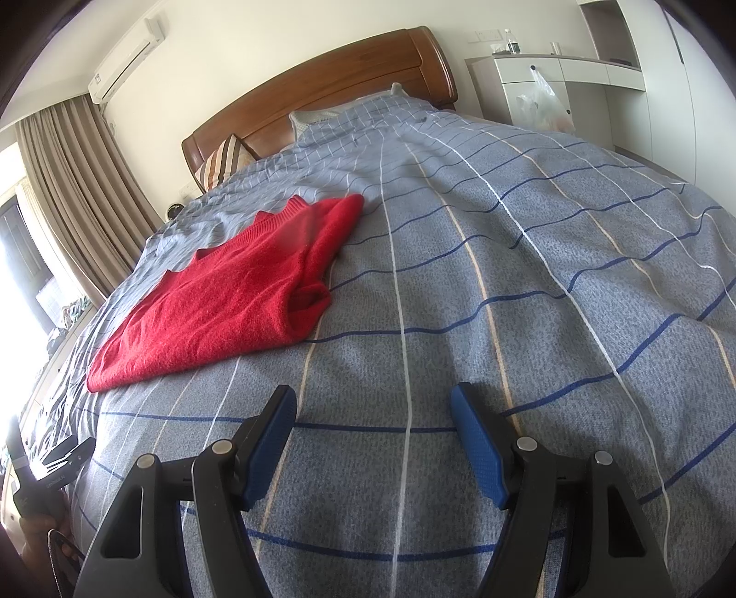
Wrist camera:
Seen from the camera, which is farther off, point [349, 167] or point [286, 237]?
It's point [349, 167].
Which of point [460, 535] and point [583, 286] is at the greater distance from the camera?
Point [583, 286], it's more distant.
i need the depth for point [306, 275]
It's 17.6 centimeters away.
how far is it point [339, 526] to point [583, 286]
I get 13.8 centimeters.
